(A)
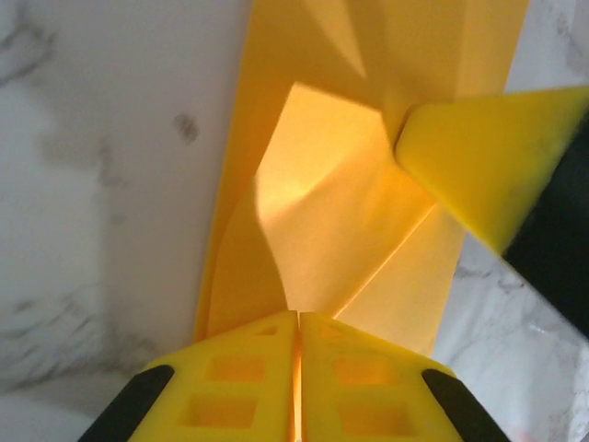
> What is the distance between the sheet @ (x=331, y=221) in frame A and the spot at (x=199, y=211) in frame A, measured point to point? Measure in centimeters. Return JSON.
{"result_cm": 3.5}
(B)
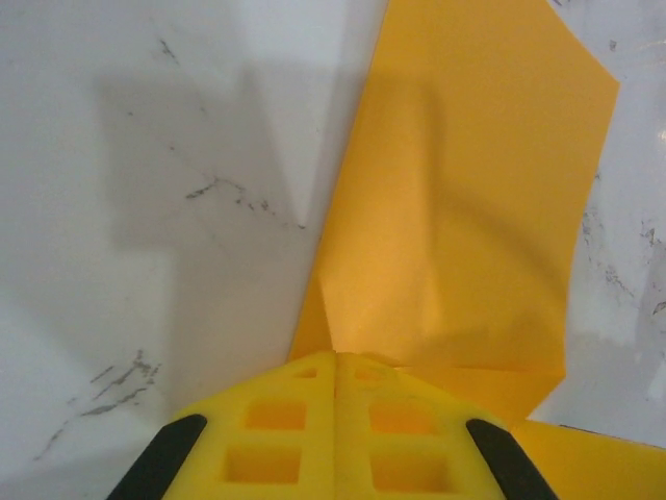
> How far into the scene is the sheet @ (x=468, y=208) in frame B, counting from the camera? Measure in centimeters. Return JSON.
{"result_cm": 10.7}
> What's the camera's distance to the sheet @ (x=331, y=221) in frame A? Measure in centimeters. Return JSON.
{"result_cm": 9.1}
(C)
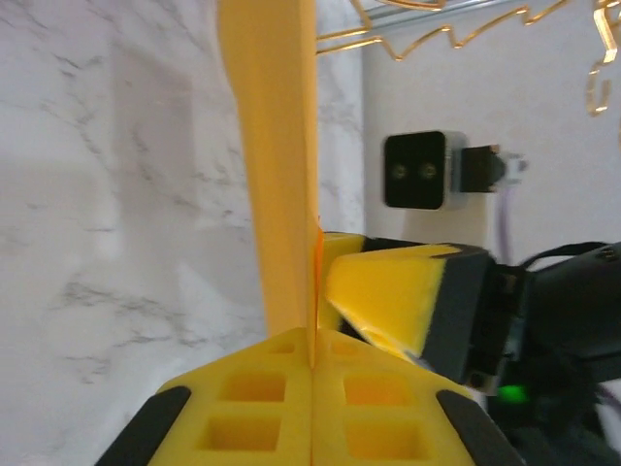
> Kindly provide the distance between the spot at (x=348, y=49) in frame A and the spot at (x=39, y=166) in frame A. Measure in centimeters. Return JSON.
{"result_cm": 6.5}
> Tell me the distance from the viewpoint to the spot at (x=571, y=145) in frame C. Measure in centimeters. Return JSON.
{"result_cm": 61.5}
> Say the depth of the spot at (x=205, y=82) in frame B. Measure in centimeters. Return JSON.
{"result_cm": 6.8}
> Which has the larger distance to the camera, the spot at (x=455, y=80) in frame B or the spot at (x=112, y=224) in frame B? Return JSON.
{"result": "spot at (x=455, y=80) in frame B"}
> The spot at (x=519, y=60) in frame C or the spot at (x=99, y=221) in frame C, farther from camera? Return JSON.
{"result": "spot at (x=519, y=60) in frame C"}
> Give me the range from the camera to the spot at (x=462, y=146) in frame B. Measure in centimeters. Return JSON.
{"result_cm": 10.2}
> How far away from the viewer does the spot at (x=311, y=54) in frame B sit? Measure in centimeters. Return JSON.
{"result_cm": 7.7}
